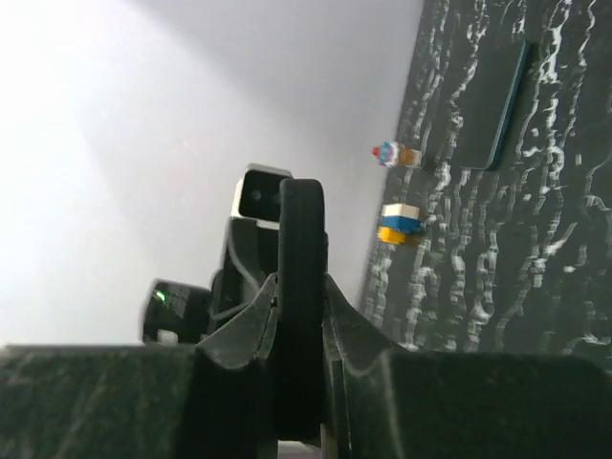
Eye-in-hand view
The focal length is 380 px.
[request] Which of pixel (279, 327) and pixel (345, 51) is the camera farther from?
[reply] pixel (345, 51)
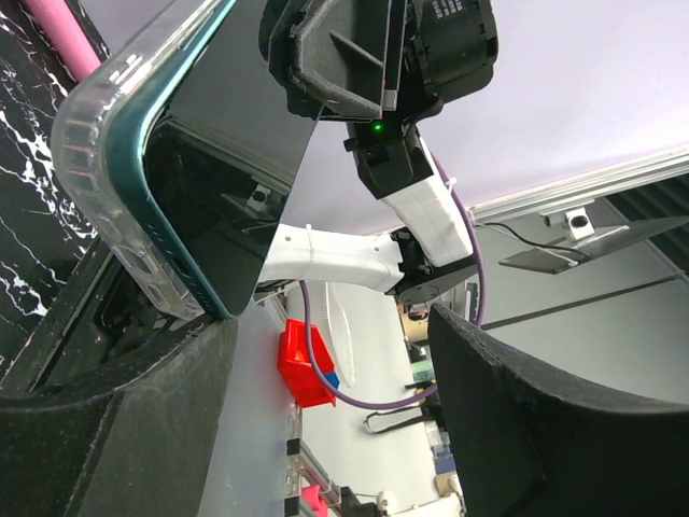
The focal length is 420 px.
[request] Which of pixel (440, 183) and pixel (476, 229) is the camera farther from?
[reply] pixel (476, 229)
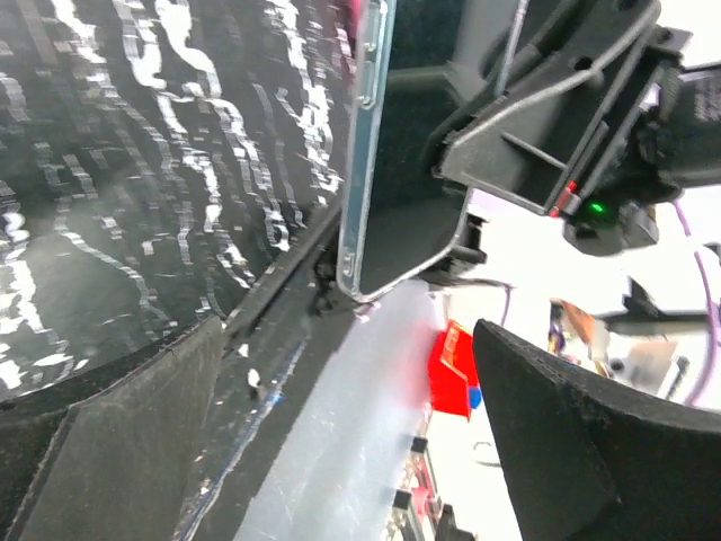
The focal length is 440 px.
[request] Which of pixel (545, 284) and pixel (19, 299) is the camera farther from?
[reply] pixel (545, 284)
